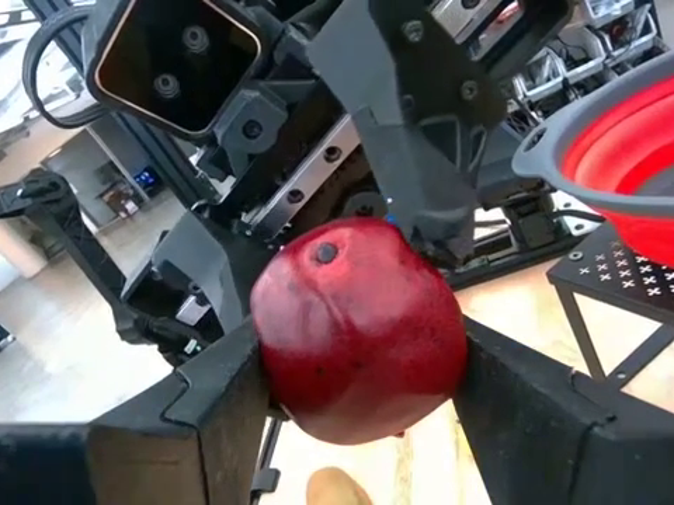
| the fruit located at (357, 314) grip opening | 4cm |
